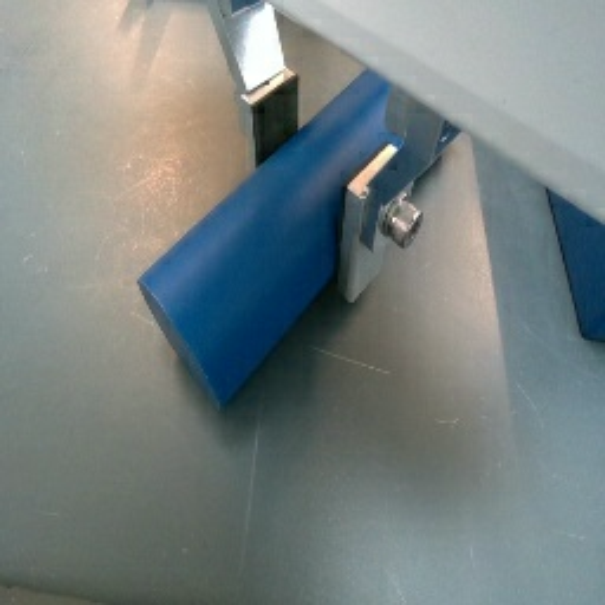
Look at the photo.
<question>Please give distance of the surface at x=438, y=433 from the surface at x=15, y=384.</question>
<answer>6.0 in.</answer>
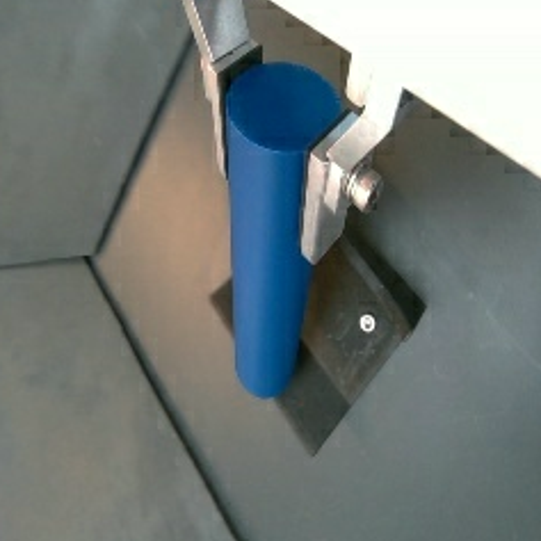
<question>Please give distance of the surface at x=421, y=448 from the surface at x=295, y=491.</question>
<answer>4.2 in.</answer>
